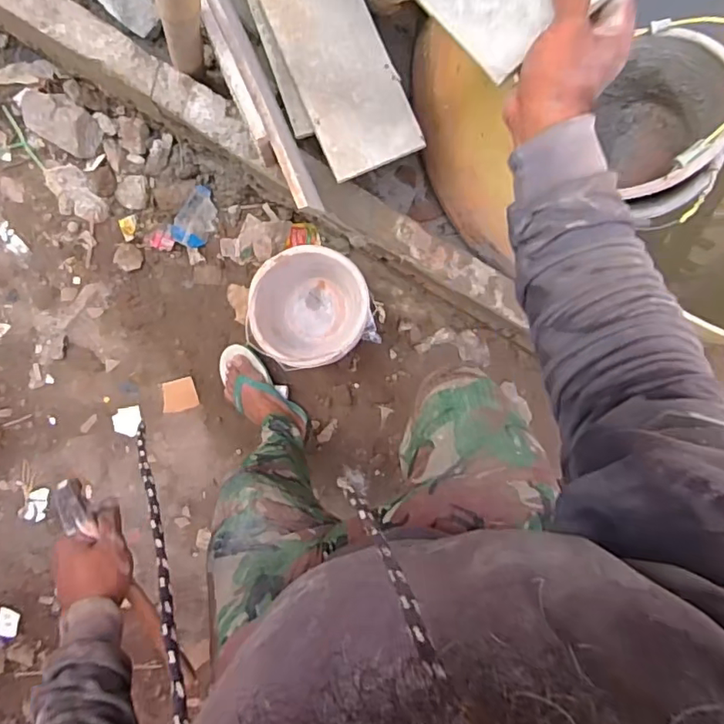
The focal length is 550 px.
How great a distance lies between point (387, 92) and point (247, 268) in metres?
0.57

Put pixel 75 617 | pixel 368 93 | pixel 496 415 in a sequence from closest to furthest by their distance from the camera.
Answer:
1. pixel 75 617
2. pixel 496 415
3. pixel 368 93

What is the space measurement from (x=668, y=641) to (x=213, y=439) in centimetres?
124.5

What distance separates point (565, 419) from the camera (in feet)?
1.52

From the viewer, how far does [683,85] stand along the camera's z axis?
39.04 inches

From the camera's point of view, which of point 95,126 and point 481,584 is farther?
point 95,126

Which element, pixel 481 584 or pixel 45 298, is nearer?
pixel 481 584

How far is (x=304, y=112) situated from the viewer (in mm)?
938

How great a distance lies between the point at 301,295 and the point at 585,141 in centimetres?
95.3

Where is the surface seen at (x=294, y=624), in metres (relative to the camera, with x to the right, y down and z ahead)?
(-0.049, 0.177, 0.398)

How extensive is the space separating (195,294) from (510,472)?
89.8 centimetres

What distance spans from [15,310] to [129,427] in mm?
386

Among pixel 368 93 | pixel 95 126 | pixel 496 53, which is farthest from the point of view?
pixel 95 126

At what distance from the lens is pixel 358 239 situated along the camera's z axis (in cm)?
125.3

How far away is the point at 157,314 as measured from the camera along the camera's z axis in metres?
1.28

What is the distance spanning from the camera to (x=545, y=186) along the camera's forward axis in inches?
18.02

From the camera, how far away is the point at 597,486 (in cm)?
36.0

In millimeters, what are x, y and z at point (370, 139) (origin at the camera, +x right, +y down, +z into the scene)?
(11, -389, 932)

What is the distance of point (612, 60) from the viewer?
433 mm

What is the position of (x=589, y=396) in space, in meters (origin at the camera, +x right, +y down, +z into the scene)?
(0.168, 0.023, 0.441)

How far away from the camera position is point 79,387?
4.190 ft

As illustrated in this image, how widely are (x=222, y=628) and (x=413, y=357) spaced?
2.984 feet

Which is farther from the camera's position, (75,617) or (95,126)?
(95,126)
